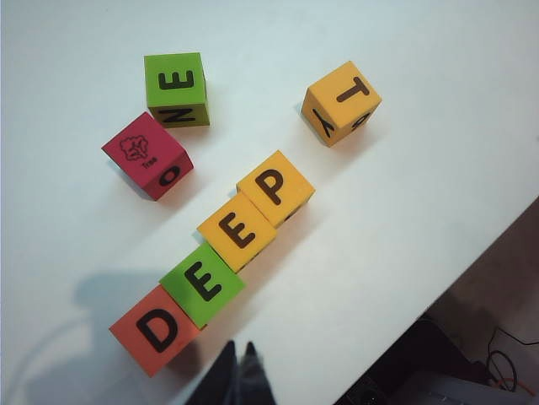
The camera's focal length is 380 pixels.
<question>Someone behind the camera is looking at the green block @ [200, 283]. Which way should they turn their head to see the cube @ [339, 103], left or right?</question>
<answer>Right</answer>
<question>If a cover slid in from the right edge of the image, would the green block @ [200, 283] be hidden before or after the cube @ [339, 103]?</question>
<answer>After</answer>
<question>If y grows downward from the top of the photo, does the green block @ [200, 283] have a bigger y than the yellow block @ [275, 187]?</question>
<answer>Yes</answer>
